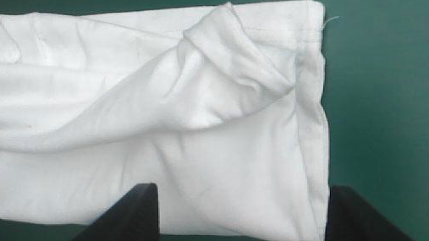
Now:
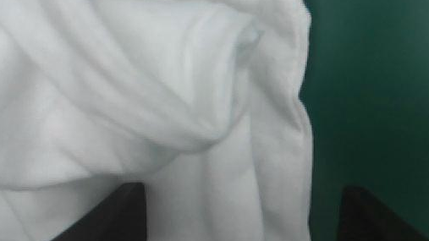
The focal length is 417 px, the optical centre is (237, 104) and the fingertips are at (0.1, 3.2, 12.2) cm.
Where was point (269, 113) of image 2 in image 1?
[302, 116]
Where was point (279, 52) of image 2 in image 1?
[308, 79]
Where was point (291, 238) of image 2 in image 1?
[317, 192]
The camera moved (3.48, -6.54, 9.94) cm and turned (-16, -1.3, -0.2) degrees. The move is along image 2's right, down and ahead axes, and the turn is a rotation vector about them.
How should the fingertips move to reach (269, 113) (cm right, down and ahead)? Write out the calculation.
Same point in image 1: (302, 116)
Lens distortion: small
With the camera's turn undone = (302, 116) rotated by (16, 1.3, 0.2) degrees = (314, -3)
Shift in y = -3 - 113 = -116 px
Pixels from centre = -3 - 104 = -107 px
Depth = (focal length × move down - pixels from centre × move ahead) / shift = (417 × (-6.54) - (-107) × 9.94) / (-116) = (-2727.18 - (-1063.58)) / (-116) = -1663.6 / (-116) = 14.3 cm
Right of the camera = (x - centre x) × depth / focal length = (269 - 237) × 14.3 / 417 = 1.1 cm
Down from the camera = (y - centre y) × depth / focal length = (113 - 104) × 14.3 / 417 = 0.3 cm
Offset = (right, down, depth) - fingertips = (1.1, 0.3, 14.3) - (0.1, 3.2, 12.2) = (1.0, -2.9, 2.1) cm
Between the fingers? no
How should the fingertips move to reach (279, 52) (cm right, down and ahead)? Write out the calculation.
Same point in image 1: (308, 79)
Lens distortion: small
With the camera's turn undone = (308, 79) rotated by (16, 1.3, 0.2) degrees = (323, -43)
Shift in y = -43 - 52 = -95 px
Pixels from centre = -43 - 104 = -147 px
Depth = (focal length × move down - pixels from centre × move ahead) / shift = (417 × (-6.54) - (-147) × 9.94) / (-95) = (-2727.18 - (-1461.18)) / (-95) = -1266 / (-95) = 13.3 cm
Right of the camera = (x - centre x) × depth / focal length = (279 - 237) × 13.3 / 417 = 1.3 cm
Down from the camera = (y - centre y) × depth / focal length = (52 - 104) × 13.3 / 417 = -1.7 cm
Offset = (right, down, depth) - fingertips = (1.3, -1.7, 13.3) - (0.1, 3.2, 12.2) = (1.2, -4.9, 1.1) cm
Between the fingers? no
